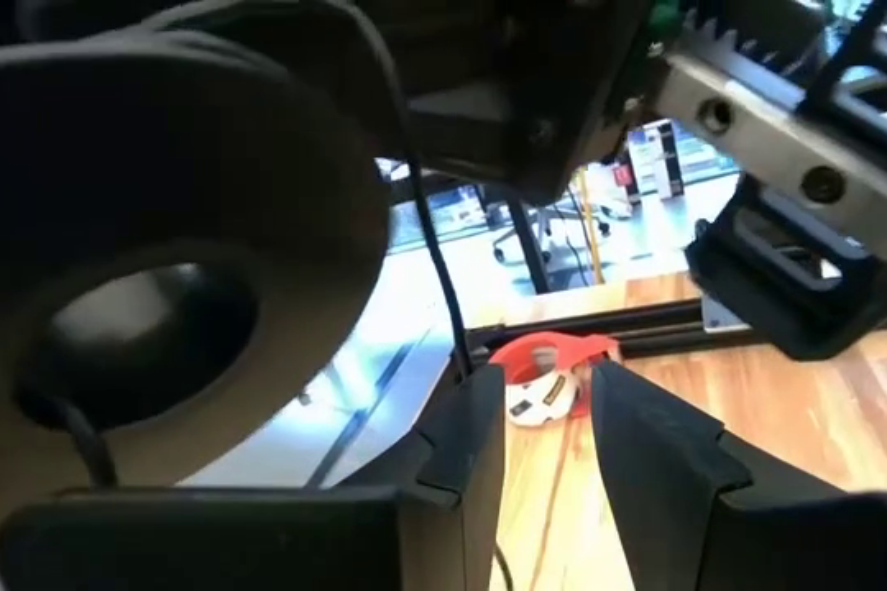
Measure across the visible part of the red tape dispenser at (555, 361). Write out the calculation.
True size ≈ 8.6 cm
Opposite edges: (549, 331), (567, 415)
Size in pixels = √((567 - 549)² + (415 - 331)²) = 86 px
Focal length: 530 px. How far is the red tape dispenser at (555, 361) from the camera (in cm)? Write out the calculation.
Distance from the camera = focal length × true size / size in pixels = 530 × 8.6 / 86 = 53.0 cm
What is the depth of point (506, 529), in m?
0.43
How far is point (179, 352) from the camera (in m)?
0.07
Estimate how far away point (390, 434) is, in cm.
207.1
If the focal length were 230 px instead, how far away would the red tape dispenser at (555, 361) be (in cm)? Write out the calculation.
Distance from the camera = focal length × true size / size in pixels = 230 × 8.6 / 86 = 23.0 cm
